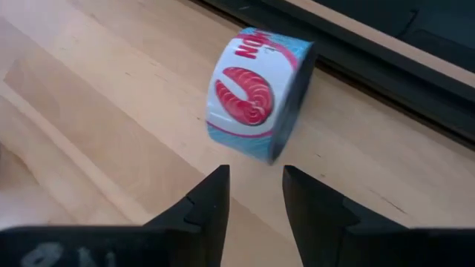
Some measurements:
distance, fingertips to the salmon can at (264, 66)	2 in
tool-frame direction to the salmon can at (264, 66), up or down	up
